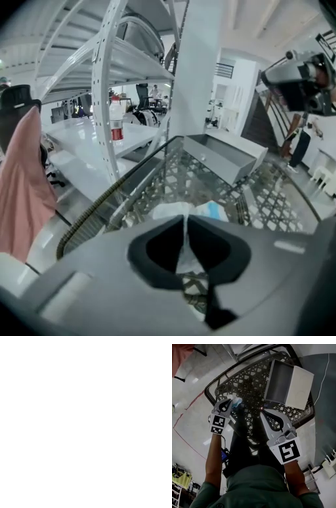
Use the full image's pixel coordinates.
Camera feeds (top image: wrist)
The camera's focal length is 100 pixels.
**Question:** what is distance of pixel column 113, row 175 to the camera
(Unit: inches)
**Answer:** Pixel column 113, row 175 sits about 13.9 inches away.

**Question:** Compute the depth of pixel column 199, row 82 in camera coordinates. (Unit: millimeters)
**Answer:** Close to 429 millimeters.

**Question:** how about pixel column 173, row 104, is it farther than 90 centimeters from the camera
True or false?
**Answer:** false

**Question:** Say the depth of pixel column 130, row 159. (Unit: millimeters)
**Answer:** The camera is 1008 millimeters from pixel column 130, row 159.

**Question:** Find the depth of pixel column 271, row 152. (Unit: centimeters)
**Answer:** It's about 174.2 centimeters away.

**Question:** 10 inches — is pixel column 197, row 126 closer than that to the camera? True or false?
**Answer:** false

